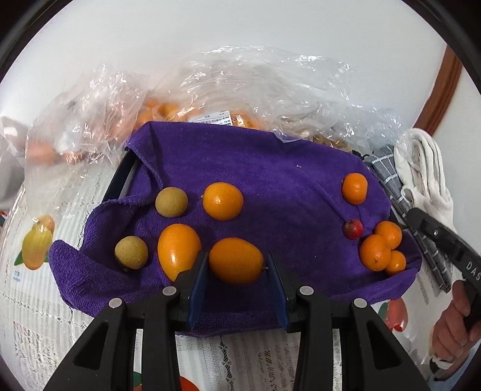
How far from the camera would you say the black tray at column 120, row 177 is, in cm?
13.9 centimetres.

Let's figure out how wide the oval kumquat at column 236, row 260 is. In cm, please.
3.4 centimetres.

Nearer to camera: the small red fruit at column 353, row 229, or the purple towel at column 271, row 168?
The small red fruit.

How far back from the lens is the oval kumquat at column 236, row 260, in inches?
4.2 inches.

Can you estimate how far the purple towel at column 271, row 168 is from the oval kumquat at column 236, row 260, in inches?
6.0 inches.

